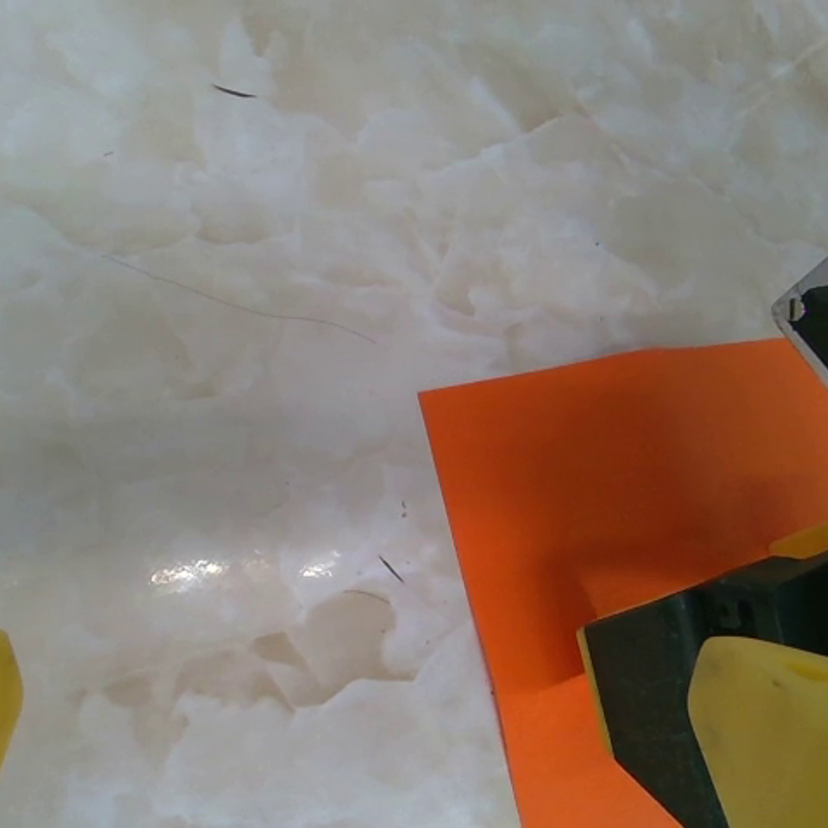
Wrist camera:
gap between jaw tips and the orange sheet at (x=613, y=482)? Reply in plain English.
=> roughly 15.6 centimetres
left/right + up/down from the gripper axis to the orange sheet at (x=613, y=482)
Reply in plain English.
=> It's 8.5 centimetres right and 4.5 centimetres down.
